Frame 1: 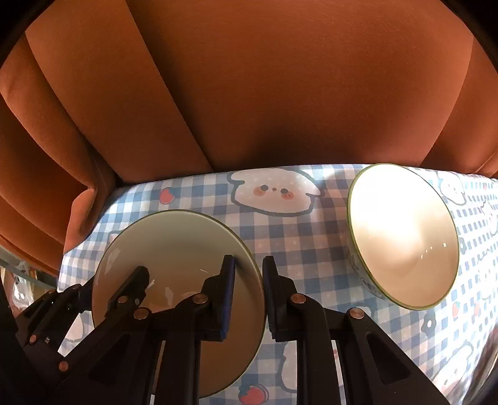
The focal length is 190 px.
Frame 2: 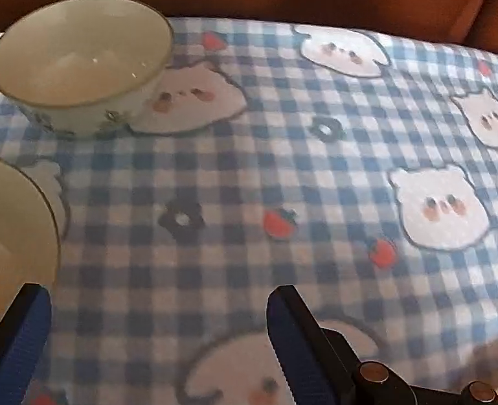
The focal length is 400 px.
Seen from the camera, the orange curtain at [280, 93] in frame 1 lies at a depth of 14.7 centimetres.
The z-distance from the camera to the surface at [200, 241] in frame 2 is 24.9 centimetres.
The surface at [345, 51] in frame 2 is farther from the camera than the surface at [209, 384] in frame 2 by 17.7 centimetres.
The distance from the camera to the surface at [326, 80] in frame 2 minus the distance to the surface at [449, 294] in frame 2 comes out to 9.3 centimetres.
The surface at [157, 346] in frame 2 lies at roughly 21.0 centimetres from the camera.
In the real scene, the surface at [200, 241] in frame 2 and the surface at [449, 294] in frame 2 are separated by 18.6 centimetres, point to point.
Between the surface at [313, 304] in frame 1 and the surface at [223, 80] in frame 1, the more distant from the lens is the surface at [223, 80] in frame 1.
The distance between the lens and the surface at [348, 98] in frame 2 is 34.5 centimetres.
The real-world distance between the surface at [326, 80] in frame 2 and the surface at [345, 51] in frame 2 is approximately 5.6 centimetres.
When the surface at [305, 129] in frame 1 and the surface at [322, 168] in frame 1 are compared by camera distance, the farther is the surface at [322, 168] in frame 1.
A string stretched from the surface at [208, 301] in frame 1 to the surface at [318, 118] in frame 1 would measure 18.8 centimetres.
